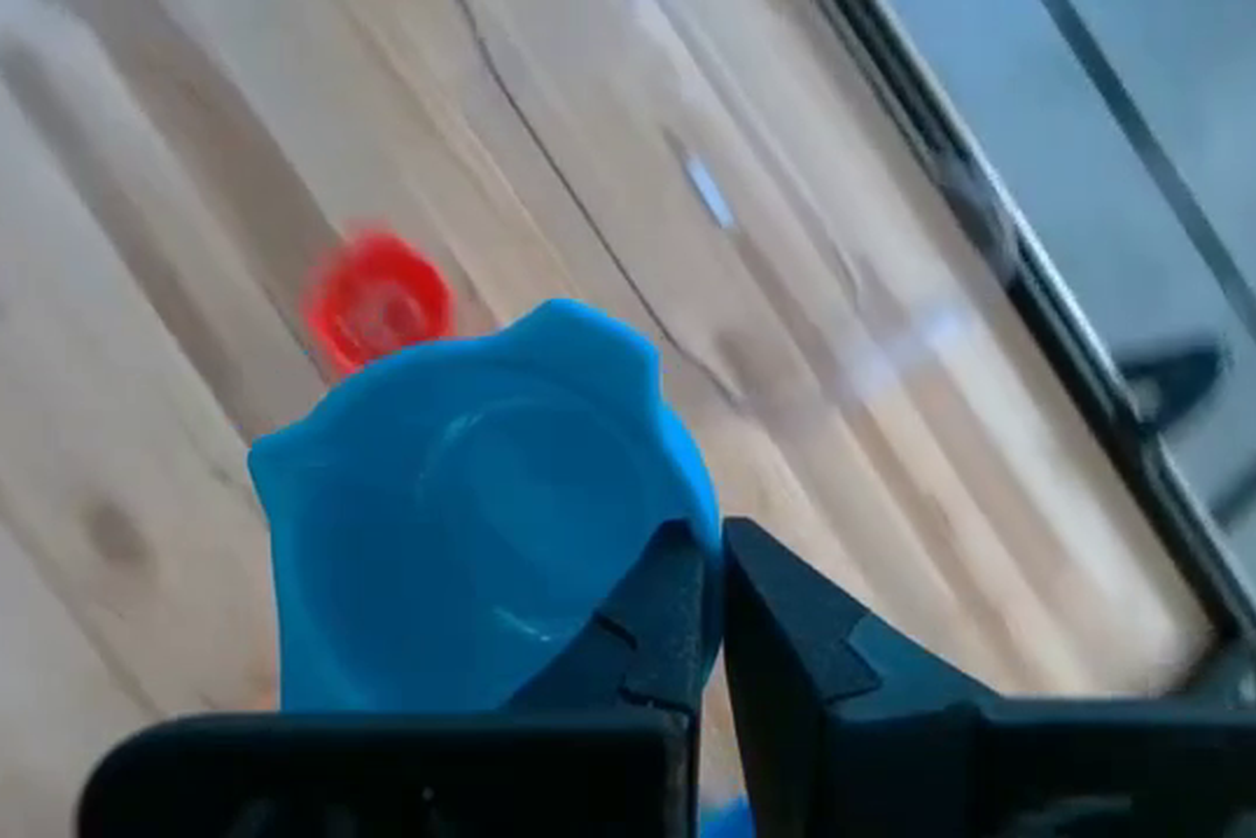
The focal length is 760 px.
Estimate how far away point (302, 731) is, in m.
0.034
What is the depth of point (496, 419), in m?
0.125
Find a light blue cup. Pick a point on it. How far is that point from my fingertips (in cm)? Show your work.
Where the fingertips would meet: pixel (711, 551), depth ≈ 10.9 cm
Light blue cup: pixel (472, 486), depth ≈ 12.8 cm
Forward = object depth − fingertip depth = 12.8 − 10.9 = 1.9 cm
Right of the fingertips ≈ -3.8 cm
Down from the fingertips ≈ -0.8 cm
Distance = √(forward² + right² + down²) = √(1.9² + (-3.8)² + (-0.8)²) = 4.3 cm
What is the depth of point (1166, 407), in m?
0.448
